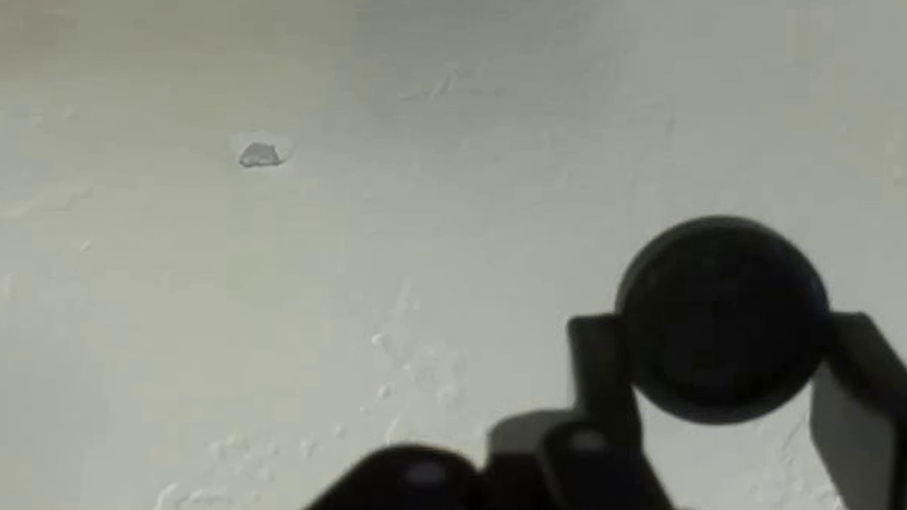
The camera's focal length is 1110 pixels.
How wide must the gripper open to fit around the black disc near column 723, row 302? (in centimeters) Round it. About 3 cm.
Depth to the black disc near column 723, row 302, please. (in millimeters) About 157 mm.
